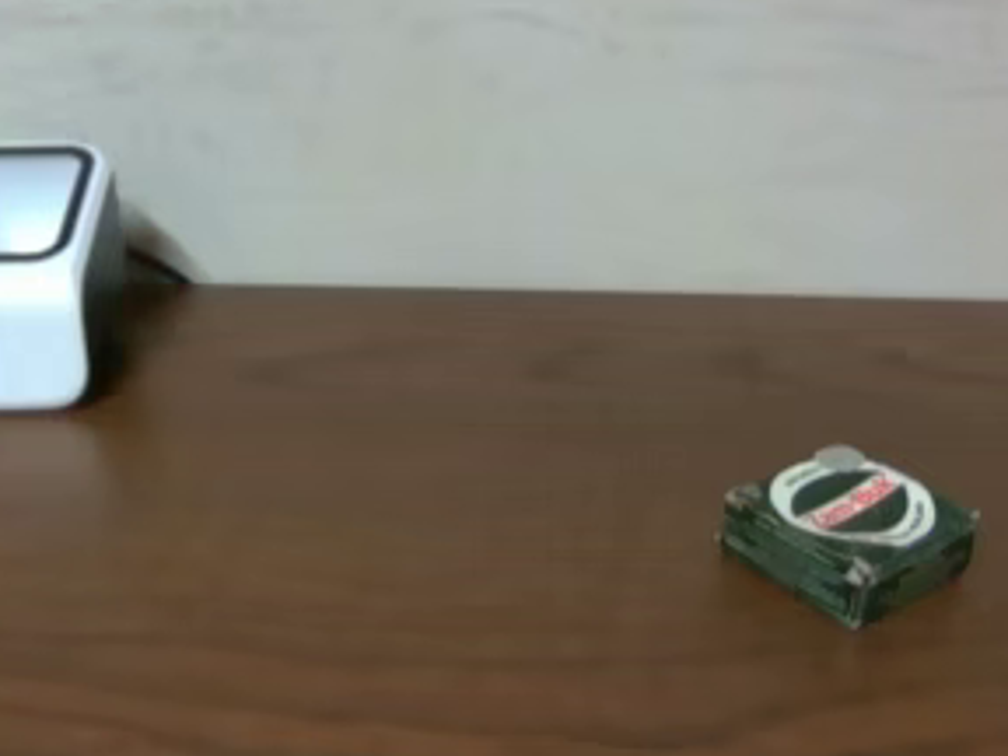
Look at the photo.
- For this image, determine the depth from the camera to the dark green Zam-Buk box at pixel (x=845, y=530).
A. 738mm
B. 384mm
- B.
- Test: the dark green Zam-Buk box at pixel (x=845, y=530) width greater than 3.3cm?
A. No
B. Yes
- B.
